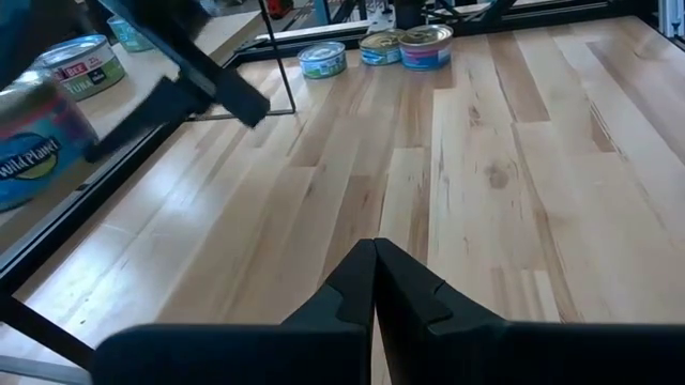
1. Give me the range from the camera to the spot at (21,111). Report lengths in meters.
0.183
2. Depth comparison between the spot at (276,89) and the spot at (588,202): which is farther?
spot at (276,89)
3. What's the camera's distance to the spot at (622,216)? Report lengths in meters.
0.280
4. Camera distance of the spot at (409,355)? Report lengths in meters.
0.069
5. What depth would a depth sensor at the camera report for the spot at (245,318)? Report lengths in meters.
0.277
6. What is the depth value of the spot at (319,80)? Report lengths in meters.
0.602
